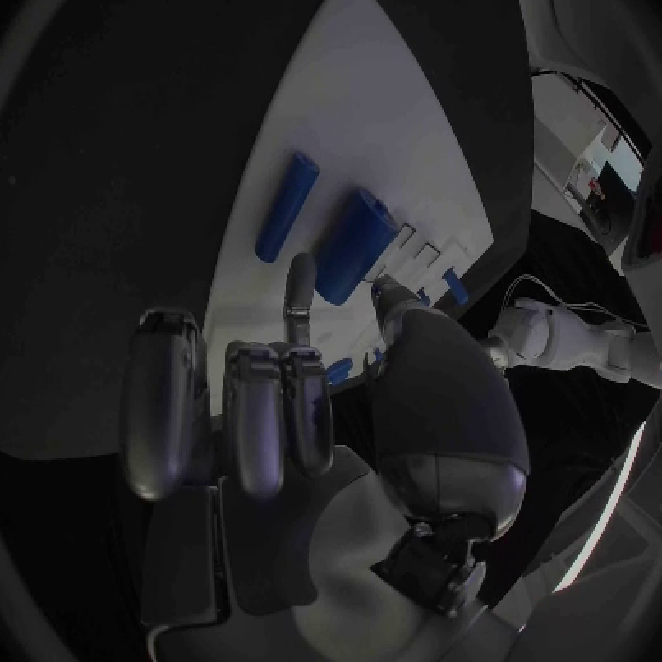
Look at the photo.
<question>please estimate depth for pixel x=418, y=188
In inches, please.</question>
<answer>5.6 inches</answer>
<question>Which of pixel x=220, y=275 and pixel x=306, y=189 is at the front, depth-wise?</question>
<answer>Pixel x=306, y=189</answer>
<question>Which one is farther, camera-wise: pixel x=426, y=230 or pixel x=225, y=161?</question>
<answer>Pixel x=426, y=230</answer>
